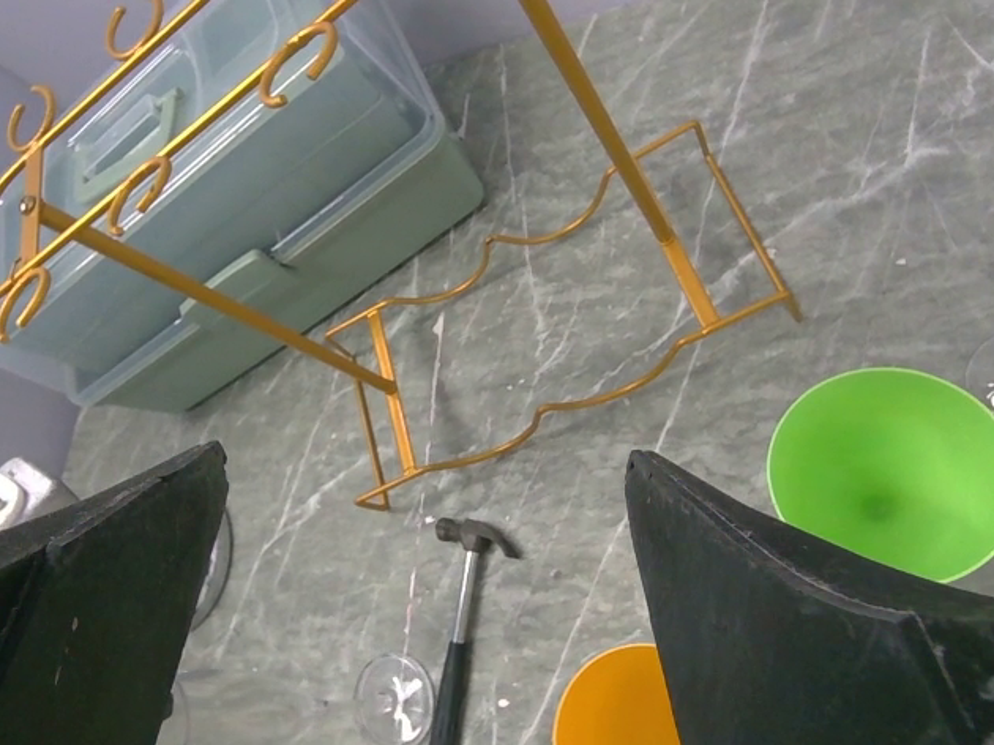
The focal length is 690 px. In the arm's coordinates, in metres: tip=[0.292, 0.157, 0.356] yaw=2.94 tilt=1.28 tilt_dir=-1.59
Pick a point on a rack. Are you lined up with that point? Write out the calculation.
Rack: at (74, 229)
Going straight down, the gripper lands at: (727, 574)
Gap right in the image ≈ -0.172 m
Gap up in the image ≈ 0.117 m
Image right, in the arm's axes = (cos(yaw), sin(yaw)) = (cos(2.94), sin(2.94)) = (-0.980, 0.200)
Image up, in the arm's axes = (-sin(yaw), cos(yaw)) = (-0.200, -0.980)
Move = gap right × image right + gap up × image up = -0.172 × (-0.980, 0.200) + 0.117 × (-0.200, -0.980) = (0.145, -0.149) m
New position = tip + move = (0.292, 0.157) + (0.145, -0.149) = (0.437, 0.008) m
Distance to move = √(0.145² + (-0.149)²) = 0.208 m
Lined up (within 0.02 m)? 0.208 ≥ 0.02, so no
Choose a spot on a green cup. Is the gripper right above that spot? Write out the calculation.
Green cup: at (893, 466)
Going straight down, the gripper lands at: (727, 574)
Gap right in the image ≈ 0.097 m
Gap up in the image ≈ 0.040 m
Image right, in the arm's axes = (cos(yaw), sin(yaw)) = (cos(2.94), sin(2.94)) = (-0.980, 0.200)
Image up, in the arm's axes = (-sin(yaw), cos(yaw)) = (-0.200, -0.980)
Move = gap right × image right + gap up × image up = 0.097 × (-0.980, 0.200) + 0.040 × (-0.200, -0.980) = (-0.103, -0.020) m
New position = tip + move = (0.292, 0.157) + (-0.103, -0.020) = (0.189, 0.137) m
Distance to move = √((-0.103)² + (-0.020)²) = 0.105 m
Lined up (within 0.02 m)? 0.105 ≥ 0.02, so no
